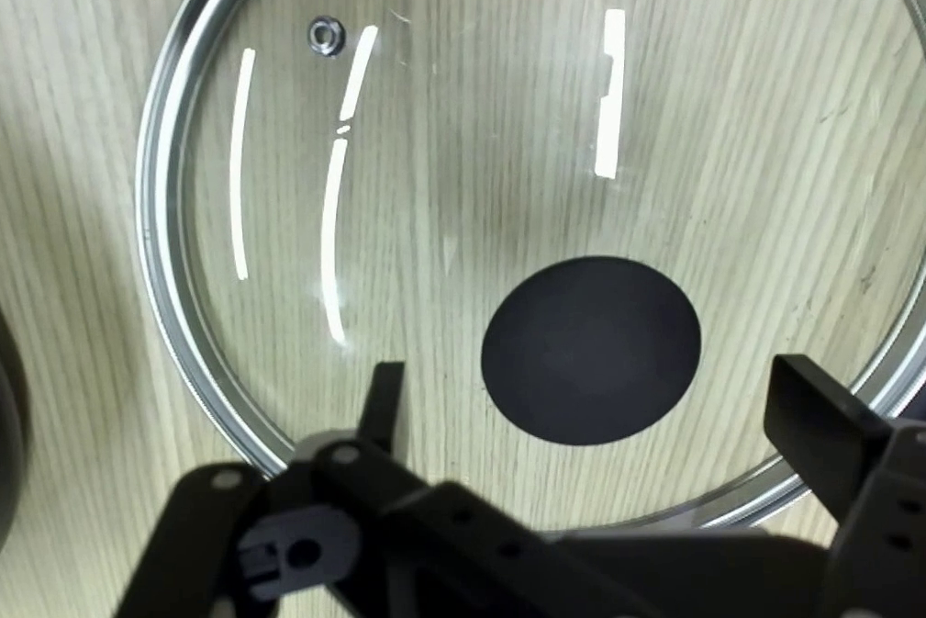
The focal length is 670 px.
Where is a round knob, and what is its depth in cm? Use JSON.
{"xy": [591, 334], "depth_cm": 17.3}
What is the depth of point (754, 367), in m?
0.257
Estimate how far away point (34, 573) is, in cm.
30.6
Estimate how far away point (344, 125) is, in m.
0.214
